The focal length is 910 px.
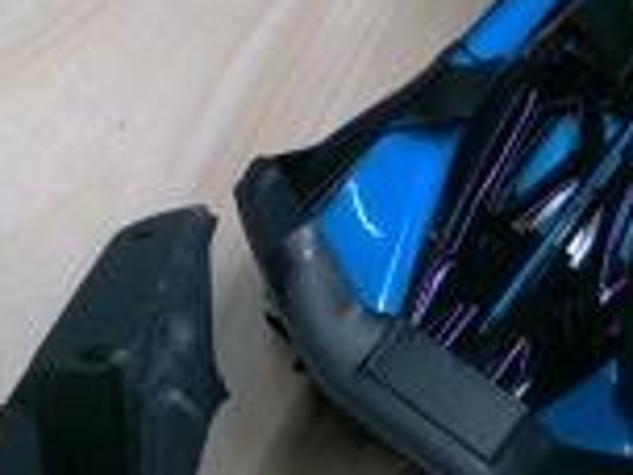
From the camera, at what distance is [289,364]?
5.23 inches

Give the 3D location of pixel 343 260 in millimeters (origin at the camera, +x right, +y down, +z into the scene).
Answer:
(3, 2, 94)

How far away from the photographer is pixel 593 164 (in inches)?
4.11

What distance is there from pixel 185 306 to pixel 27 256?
6.2cm

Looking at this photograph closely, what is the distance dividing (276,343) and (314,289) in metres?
0.05

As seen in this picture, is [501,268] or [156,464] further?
[501,268]

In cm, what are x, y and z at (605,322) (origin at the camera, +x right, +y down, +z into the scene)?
(3.1, 0.9, 9.7)

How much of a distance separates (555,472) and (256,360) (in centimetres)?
5.8

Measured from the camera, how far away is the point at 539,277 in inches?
3.84

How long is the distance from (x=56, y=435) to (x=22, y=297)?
0.07 meters

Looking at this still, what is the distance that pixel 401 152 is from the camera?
0.340 ft

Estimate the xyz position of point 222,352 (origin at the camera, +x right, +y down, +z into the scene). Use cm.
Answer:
(-1.4, 1.7, 13.3)

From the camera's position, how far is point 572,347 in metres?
0.10

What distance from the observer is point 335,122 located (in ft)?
0.52

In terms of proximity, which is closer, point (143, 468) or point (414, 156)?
point (143, 468)

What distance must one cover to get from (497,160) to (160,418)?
50 mm

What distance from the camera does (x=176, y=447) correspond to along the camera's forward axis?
0.269 ft

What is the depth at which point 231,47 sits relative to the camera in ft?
0.55

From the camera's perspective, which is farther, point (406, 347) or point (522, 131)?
point (522, 131)

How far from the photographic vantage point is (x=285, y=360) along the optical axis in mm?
133

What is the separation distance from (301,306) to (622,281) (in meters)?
0.04
